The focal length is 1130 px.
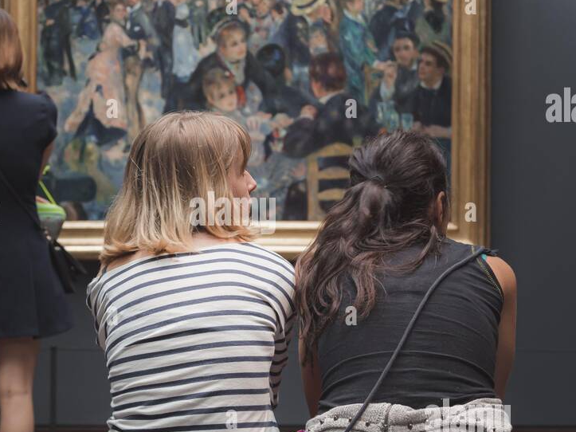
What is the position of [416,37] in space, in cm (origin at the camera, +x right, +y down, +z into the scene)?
(77, -107, 691)

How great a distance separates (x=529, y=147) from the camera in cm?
701

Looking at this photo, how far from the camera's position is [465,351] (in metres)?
2.60

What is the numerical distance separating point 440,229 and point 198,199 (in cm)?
62

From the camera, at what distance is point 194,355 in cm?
255

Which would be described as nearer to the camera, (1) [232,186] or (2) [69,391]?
(1) [232,186]

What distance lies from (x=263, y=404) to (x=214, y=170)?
1.88ft

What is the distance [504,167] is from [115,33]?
2500 millimetres

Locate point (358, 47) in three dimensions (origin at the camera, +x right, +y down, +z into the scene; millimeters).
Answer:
(421, -1016, 6903)

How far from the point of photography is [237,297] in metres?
2.61

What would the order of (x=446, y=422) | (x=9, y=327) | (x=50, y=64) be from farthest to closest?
(x=50, y=64), (x=9, y=327), (x=446, y=422)

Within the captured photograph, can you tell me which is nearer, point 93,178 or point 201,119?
point 201,119

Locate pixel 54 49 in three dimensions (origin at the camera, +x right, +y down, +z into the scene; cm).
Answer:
(-141, -100, 682)

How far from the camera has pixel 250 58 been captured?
6.86 metres

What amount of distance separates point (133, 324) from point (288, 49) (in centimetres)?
446

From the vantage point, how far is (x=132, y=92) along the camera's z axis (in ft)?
22.5

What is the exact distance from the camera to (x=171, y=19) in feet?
22.4

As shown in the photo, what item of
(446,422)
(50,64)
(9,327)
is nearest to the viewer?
(446,422)

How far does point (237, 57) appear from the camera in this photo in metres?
6.86

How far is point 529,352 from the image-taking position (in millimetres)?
6949

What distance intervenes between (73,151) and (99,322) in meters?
4.17

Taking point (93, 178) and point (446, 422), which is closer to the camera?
point (446, 422)

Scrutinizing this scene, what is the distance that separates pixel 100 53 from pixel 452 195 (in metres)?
2.28
